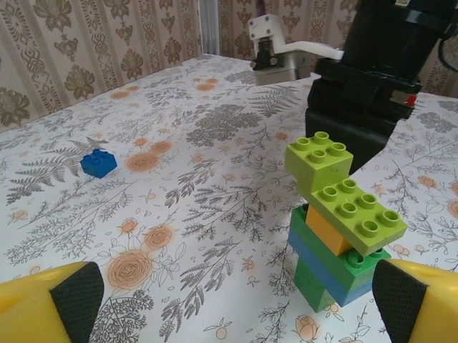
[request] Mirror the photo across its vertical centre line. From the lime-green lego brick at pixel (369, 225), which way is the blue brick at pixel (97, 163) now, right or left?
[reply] right
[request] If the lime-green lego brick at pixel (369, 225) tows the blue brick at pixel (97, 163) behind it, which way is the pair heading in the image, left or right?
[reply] right
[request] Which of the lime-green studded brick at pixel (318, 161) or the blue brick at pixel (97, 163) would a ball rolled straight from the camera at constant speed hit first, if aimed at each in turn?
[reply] the lime-green studded brick
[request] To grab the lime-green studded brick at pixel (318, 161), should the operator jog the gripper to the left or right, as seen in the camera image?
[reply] right
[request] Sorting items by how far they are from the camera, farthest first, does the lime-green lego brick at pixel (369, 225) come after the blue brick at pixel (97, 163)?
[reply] yes
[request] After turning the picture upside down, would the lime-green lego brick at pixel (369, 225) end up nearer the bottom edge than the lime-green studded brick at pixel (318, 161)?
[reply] no
